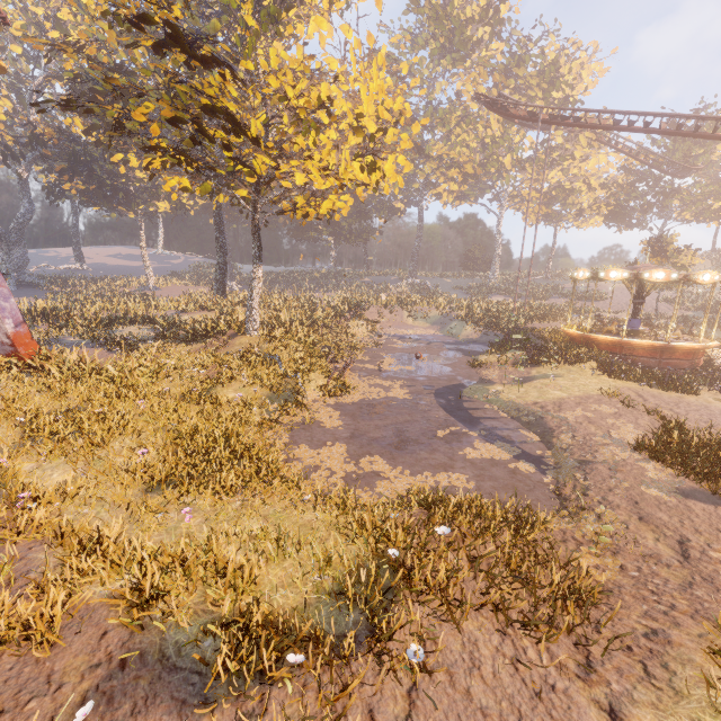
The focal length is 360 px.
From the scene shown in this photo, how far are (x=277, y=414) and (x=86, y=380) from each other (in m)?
6.87

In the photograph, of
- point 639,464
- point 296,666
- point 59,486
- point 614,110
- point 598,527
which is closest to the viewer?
point 296,666

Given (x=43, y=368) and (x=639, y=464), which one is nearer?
(x=639, y=464)

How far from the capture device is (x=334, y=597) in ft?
15.1

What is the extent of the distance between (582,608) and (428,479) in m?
3.89

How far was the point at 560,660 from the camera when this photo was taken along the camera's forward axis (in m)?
4.20

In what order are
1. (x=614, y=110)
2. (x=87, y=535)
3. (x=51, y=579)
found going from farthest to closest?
1. (x=614, y=110)
2. (x=87, y=535)
3. (x=51, y=579)

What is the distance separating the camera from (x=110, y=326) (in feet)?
78.6

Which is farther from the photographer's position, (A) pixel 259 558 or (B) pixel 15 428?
(B) pixel 15 428

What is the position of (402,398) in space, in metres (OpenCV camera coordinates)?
(1.67, 1.49, 14.23)

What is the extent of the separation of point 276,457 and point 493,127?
5559 cm

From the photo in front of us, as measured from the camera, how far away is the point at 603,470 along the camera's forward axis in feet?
27.8

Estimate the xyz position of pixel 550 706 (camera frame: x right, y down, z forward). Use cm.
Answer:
(197, 360, 375)

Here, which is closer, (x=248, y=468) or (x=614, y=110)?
(x=248, y=468)

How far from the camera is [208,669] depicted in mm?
3793

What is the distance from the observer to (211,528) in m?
5.59

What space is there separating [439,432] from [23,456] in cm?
1079

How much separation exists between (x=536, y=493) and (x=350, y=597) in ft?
18.4

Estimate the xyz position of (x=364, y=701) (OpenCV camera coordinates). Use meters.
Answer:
(0.04, 3.39, 3.59)

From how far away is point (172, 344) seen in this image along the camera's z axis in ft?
59.5

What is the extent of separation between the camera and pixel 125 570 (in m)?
5.02

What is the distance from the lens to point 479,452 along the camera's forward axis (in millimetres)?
9977

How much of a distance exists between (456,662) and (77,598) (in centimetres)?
474
